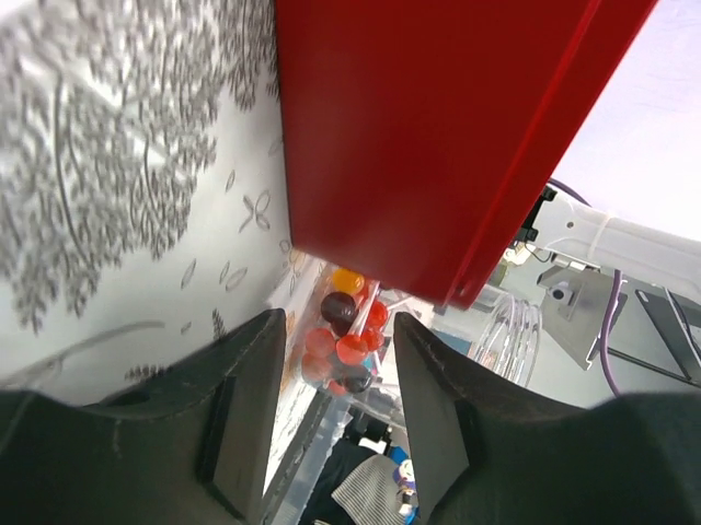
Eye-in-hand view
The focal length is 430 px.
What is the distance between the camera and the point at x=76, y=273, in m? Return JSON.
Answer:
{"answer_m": 0.060}
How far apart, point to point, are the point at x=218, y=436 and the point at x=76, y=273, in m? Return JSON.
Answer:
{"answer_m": 0.034}
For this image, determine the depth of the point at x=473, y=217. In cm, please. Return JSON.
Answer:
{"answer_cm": 10.2}
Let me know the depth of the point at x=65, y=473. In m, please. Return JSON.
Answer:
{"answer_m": 0.038}
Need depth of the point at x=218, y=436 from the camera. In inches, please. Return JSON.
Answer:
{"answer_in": 2.8}
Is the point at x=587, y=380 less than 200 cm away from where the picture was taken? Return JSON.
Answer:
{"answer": false}
